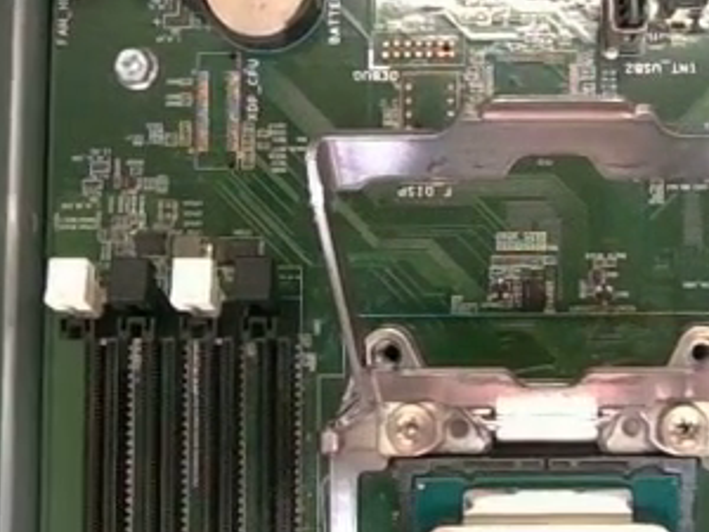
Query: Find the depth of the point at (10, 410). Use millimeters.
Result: about 173 millimeters
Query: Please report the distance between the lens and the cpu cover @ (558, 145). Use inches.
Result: about 4.2 inches
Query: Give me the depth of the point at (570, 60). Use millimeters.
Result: about 165 millimeters
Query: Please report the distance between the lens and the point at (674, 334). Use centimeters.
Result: about 16.0 centimeters
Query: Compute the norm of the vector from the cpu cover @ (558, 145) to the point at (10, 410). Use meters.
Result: about 0.112 meters
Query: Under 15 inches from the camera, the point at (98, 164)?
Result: yes
